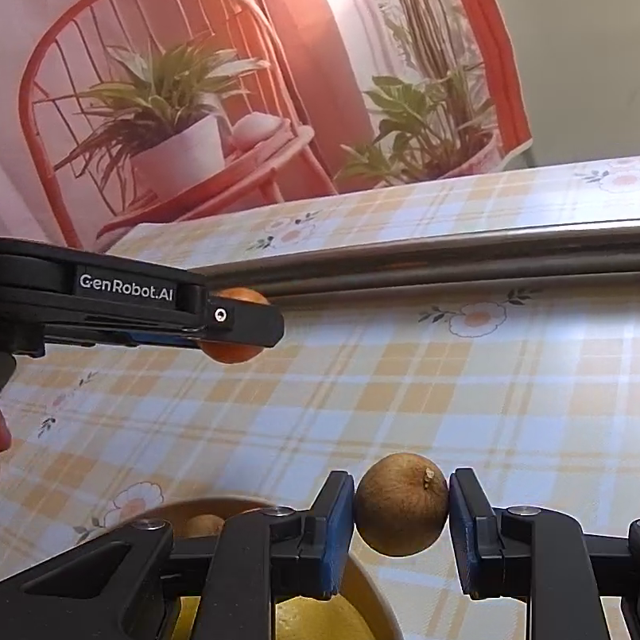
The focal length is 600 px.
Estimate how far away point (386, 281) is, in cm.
34.8
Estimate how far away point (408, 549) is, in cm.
12.4
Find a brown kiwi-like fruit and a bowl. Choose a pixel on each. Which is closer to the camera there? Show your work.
Brown kiwi-like fruit: pixel (399, 502), depth ≈ 12.2 cm
Bowl: pixel (359, 591), depth ≈ 17.2 cm
Comparison: 12.2 < 17.2
Closer to the camera: brown kiwi-like fruit
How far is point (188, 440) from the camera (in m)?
0.31
